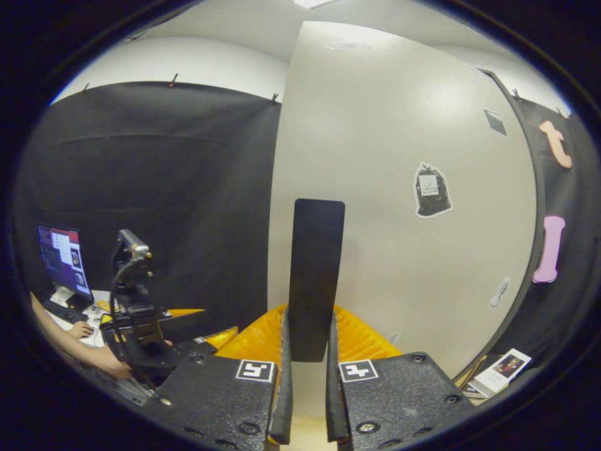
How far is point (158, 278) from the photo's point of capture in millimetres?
1041

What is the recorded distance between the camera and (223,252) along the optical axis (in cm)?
107.4

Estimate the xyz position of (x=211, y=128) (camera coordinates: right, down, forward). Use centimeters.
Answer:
(-55.4, -72.0, 109.7)

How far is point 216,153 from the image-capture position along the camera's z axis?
1.132 metres

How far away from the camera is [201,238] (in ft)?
3.561

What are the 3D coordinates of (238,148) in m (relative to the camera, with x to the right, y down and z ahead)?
(-0.375, -0.545, 1.147)

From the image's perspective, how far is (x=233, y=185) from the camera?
111.6cm

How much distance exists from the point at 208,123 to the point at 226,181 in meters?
0.500

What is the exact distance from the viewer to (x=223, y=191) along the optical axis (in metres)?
1.105

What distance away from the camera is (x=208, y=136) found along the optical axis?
1.109 meters

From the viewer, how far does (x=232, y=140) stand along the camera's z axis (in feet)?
3.744

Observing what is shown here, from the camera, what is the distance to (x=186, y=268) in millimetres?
1068

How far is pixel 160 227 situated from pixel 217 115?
89.0cm

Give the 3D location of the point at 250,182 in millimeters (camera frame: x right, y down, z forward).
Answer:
(-289, -288, 1155)

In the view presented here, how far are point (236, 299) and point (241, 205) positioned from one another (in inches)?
23.91

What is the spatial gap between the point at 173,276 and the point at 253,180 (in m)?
0.831

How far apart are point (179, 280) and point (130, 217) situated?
56.2cm

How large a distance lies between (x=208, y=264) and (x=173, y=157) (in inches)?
32.09
